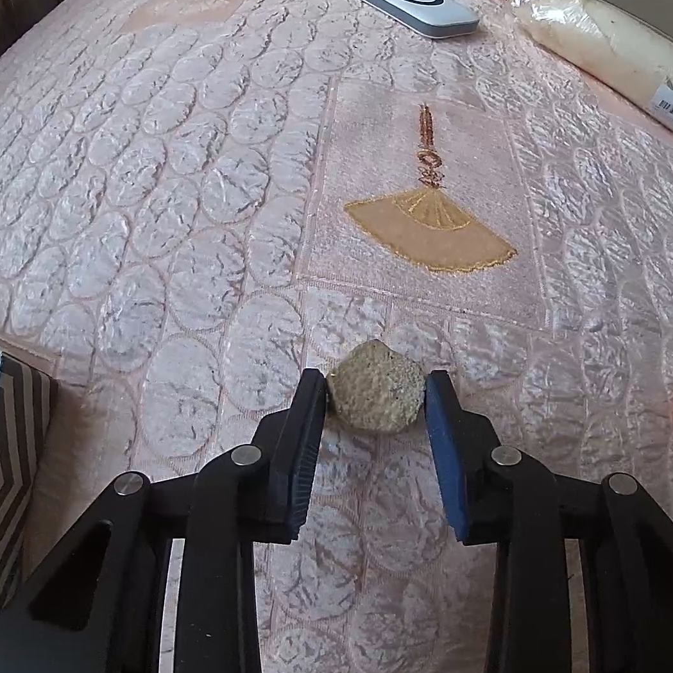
### Jaw opening for the rough tan fruit, in cm? Round it. Just the number.
3

### What is the distance between the camera and the pink quilted cloth, in cm? Round it. Just the number.
17

